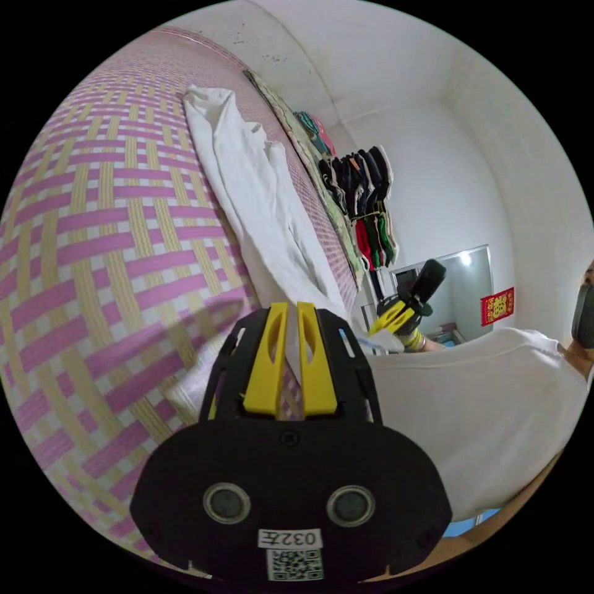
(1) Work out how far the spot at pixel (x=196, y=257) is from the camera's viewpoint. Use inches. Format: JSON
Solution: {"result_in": 5.6}
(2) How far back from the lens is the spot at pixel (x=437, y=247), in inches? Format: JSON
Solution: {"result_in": 60.7}
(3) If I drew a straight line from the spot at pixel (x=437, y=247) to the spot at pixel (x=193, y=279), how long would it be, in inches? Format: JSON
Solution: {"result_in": 89.2}
